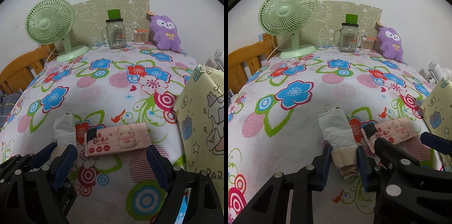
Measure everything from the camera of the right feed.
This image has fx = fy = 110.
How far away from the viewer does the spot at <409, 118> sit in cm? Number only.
17.4
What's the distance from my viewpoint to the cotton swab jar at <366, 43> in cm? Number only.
45.1
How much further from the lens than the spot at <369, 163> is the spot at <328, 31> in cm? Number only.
37.0
